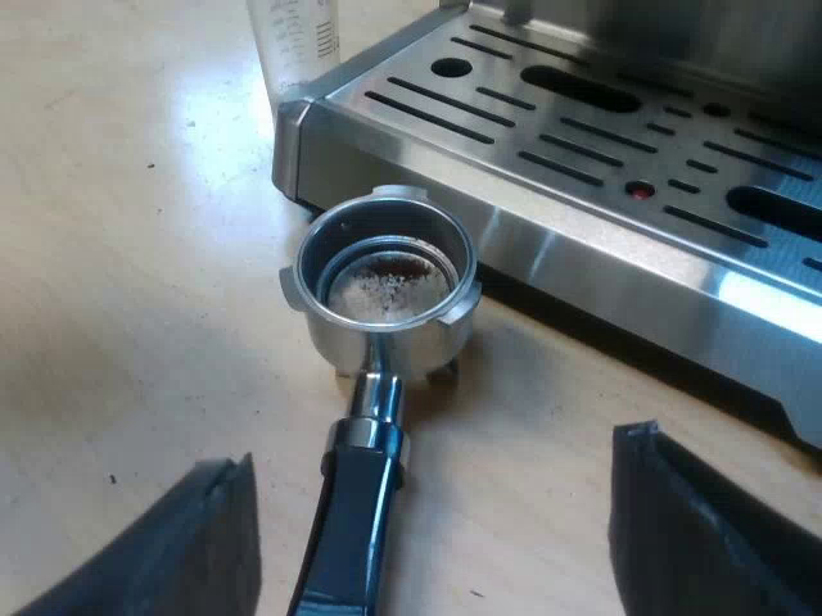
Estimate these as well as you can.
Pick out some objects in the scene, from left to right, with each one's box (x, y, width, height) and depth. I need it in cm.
clear plastic measuring cup: [248, 0, 91, 110]; 40.2 cm
stainless steel espresso machine: [274, 0, 548, 447]; 29.7 cm
portafilter with black handle: [280, 186, 200, 430]; 27.0 cm

